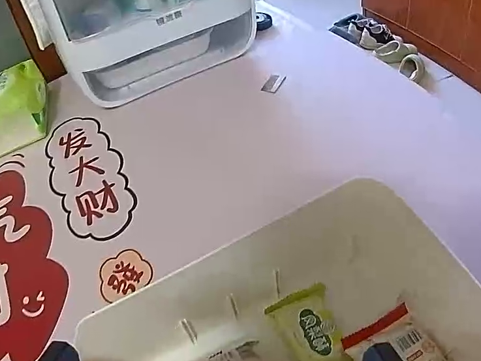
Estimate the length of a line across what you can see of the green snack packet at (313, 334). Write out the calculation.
Physical size: about 3.7 cm
Edge pixels: (287, 345), (336, 326)
Size in the image = sqrt((336 - 287)^2 + (345 - 326)^2) = 53 px
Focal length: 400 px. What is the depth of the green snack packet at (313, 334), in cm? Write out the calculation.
Depth = focal length * physical size / size in the image = 400 * 3.7 / 53 = 27.9 cm
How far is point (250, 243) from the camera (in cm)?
24.6
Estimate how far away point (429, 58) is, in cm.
164.5
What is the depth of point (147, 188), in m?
0.397
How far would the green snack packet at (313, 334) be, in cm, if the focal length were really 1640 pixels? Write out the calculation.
Depth = focal length * physical size / size in the image = 1640 * 3.7 / 53 = 114.5 cm
